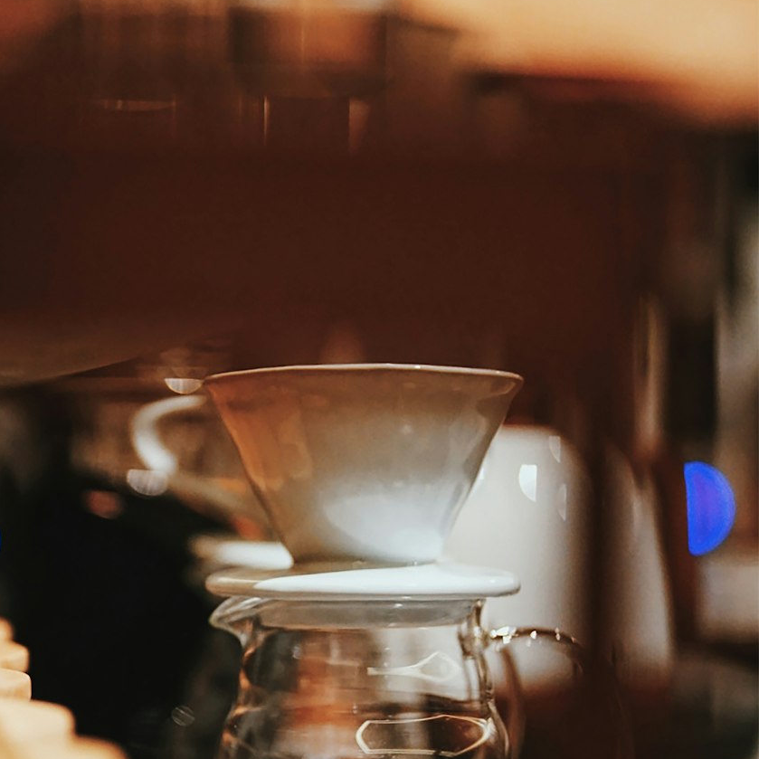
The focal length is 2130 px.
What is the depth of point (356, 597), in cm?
75.1
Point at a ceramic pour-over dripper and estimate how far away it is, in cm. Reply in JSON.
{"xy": [364, 453], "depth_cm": 77.1}
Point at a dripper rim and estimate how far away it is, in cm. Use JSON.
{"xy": [364, 368], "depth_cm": 76.3}
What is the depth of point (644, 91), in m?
0.99
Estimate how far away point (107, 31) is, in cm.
93.7
